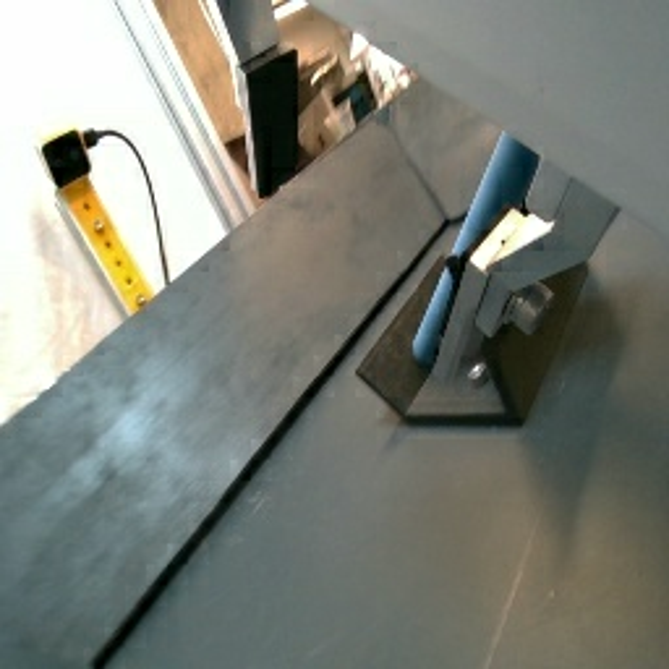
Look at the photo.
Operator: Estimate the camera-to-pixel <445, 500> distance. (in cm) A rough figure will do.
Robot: 20 cm.
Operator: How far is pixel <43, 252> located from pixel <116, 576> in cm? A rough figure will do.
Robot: 33 cm.
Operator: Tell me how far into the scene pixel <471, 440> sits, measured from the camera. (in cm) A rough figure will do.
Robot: 22 cm.
